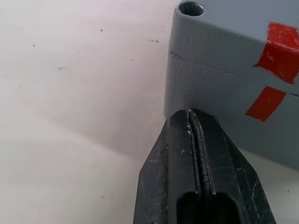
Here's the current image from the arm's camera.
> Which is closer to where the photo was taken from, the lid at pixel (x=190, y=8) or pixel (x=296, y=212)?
lid at pixel (x=190, y=8)
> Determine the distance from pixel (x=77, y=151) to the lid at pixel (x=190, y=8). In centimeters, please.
7.0
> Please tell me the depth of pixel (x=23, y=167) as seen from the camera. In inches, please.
3.8
